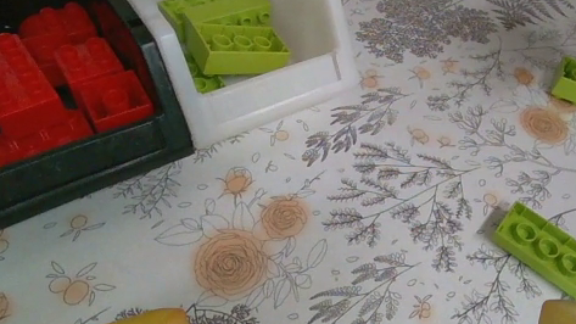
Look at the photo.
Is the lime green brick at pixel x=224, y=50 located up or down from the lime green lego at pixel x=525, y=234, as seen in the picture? up
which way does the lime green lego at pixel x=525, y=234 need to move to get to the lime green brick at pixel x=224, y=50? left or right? left
